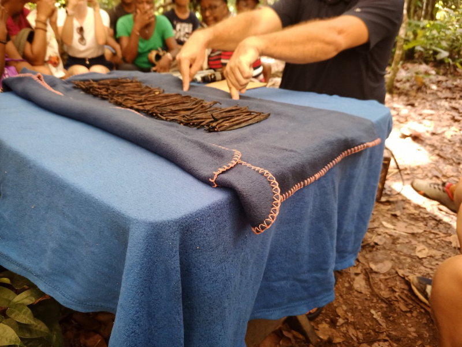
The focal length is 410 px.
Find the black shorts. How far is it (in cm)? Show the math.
Pixel: (89, 62)
Edges: (66, 62), (113, 63)
Size in the image = sqrt((113 - 66)^2 + (63 - 62)^2) = 47 px
Actual size: about 31.3 cm
Distance from the camera = focal length * actual size / size in the image = 410 * 31.3 / 47 = 273.0 cm
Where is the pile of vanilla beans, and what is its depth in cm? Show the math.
Pixel: (170, 104)
Edges: (73, 81), (265, 118)
Size in the image = sqrt((265 - 73)^2 + (118 - 81)^2) = 196 px
Actual size: about 58.8 cm
Distance from the camera = focal length * actual size / size in the image = 410 * 58.8 / 196 = 123.0 cm
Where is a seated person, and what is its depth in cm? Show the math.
Pixel: (51, 43)
Edges: (36, 8), (60, 77)
Size in the image = sqrt((60 - 36)^2 + (77 - 8)^2) = 73 px
Actual size: about 41.3 cm
Distance from the camera = focal length * actual size / size in the image = 410 * 41.3 / 73 = 232.0 cm
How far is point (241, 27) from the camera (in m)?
1.772
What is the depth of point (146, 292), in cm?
83.0
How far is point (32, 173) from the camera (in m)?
0.962
